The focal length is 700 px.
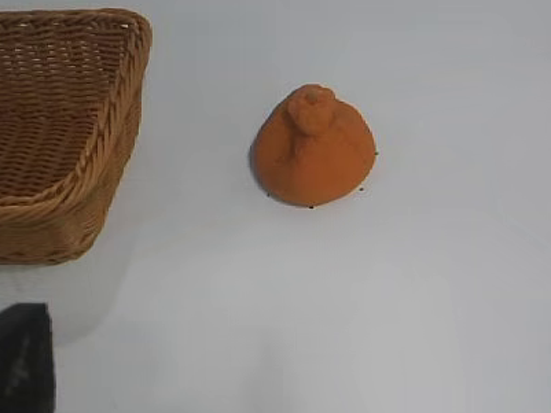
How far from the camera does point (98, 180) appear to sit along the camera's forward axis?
42.4cm

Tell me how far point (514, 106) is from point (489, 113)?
0.070 ft

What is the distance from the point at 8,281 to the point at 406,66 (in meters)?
0.339

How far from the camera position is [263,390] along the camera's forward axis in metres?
0.392

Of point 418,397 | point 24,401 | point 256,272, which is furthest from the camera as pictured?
point 256,272

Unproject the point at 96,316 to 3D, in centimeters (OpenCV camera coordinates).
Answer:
(-10.7, 6.6, 43.5)

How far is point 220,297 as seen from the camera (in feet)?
1.430

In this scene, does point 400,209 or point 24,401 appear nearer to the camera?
point 24,401

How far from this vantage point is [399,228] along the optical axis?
1.504 feet

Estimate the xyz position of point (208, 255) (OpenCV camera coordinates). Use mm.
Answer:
(-43, 32, 458)

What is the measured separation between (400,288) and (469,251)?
5.3cm

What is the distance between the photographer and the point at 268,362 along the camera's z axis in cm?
40.2

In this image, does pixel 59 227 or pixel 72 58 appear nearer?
pixel 59 227

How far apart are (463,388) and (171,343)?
16.6cm

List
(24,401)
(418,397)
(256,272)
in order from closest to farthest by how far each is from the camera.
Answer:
(24,401)
(418,397)
(256,272)

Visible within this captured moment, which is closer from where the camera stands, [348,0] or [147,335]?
[147,335]

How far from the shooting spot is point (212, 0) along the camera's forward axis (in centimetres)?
66.5

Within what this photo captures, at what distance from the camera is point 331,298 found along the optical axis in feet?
1.401

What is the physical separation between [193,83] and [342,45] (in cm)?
13.2

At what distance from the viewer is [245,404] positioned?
1.270 ft

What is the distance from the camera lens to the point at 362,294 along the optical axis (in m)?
0.427

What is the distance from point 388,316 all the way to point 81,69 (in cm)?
29.0

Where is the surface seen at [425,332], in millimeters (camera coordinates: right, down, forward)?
(86, 72, 405)
